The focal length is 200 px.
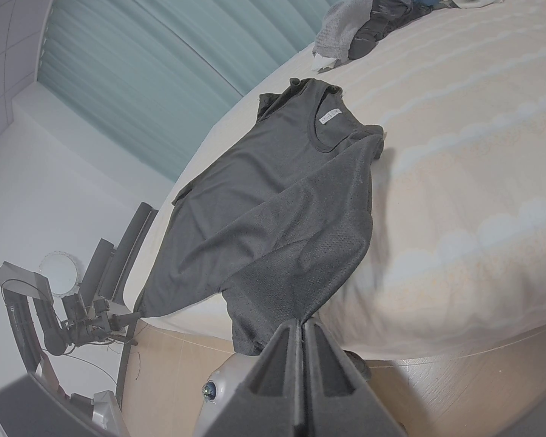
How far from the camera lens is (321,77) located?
0.38 metres

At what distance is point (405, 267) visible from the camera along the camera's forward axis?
0.10 m

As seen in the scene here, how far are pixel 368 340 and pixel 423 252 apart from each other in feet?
0.27

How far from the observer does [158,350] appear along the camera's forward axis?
1.25 metres

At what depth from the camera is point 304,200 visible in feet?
0.57

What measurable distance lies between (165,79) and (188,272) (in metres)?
2.04

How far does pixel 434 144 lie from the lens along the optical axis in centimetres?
11.6

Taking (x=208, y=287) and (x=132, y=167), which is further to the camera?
(x=132, y=167)

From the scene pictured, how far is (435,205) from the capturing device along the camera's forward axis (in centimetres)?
9.9

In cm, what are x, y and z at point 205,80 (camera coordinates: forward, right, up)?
(151.7, -63.3, 123.0)

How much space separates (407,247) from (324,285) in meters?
0.06

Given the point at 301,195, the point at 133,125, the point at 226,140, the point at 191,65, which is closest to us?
the point at 301,195

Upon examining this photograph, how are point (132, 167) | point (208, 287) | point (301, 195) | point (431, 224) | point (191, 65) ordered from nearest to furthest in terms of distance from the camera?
1. point (431, 224)
2. point (301, 195)
3. point (208, 287)
4. point (191, 65)
5. point (132, 167)

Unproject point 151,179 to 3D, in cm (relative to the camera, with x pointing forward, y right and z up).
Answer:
(235.7, -159.6, 50.1)

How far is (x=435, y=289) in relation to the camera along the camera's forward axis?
8.6cm

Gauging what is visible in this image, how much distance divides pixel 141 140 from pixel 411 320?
2801mm

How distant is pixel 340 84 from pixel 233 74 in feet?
5.24

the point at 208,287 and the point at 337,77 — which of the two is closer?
the point at 208,287

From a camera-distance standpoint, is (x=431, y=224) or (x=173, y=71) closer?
(x=431, y=224)

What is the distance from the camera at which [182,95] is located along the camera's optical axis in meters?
1.65

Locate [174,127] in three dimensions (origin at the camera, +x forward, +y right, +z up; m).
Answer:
(1.963, -1.111, 0.997)

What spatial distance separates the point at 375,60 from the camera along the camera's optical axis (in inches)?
10.26

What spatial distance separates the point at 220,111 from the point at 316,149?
192.2 cm
